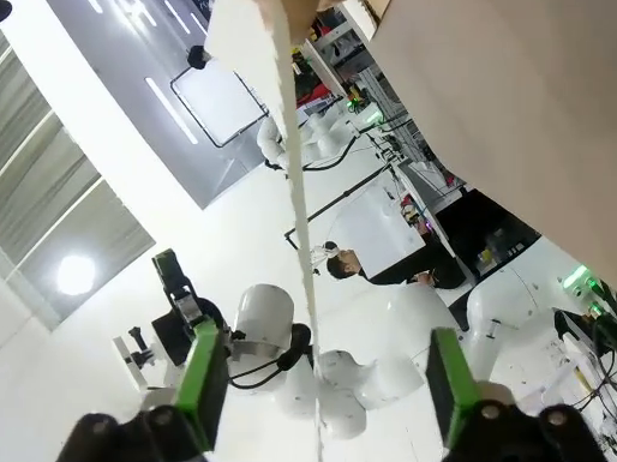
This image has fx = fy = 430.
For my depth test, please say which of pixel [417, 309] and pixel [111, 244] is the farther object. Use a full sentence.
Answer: Looking at pixel [417, 309] and pixel [111, 244], the one further back is pixel [111, 244].
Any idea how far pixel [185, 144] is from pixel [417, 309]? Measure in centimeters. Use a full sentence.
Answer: A string stretched from pixel [185, 144] to pixel [417, 309] would measure 451 cm.
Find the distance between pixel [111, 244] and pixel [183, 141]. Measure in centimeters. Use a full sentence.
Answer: Going straight from pixel [111, 244] to pixel [183, 141] covers 144 cm.
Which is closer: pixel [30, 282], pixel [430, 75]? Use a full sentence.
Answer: Depth-wise, of pixel [30, 282] and pixel [430, 75], the nearer is pixel [430, 75].
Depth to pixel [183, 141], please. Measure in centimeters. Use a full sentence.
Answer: From the viewpoint of this photo, pixel [183, 141] is 481 cm away.
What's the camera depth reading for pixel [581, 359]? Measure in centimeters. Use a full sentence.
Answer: Pixel [581, 359] sits 88 cm from the camera.
